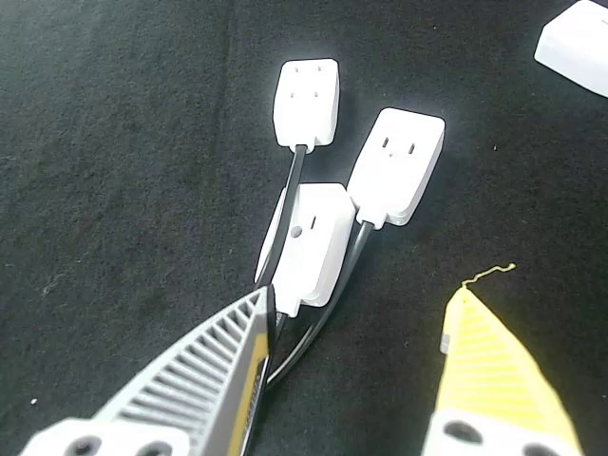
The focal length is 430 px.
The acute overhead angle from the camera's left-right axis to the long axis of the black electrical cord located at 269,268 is 80°.
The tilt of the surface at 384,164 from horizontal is 3°.
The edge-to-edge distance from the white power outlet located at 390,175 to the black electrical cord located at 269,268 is 0.020 m.
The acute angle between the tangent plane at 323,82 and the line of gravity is 84°.
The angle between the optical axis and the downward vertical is 28°.
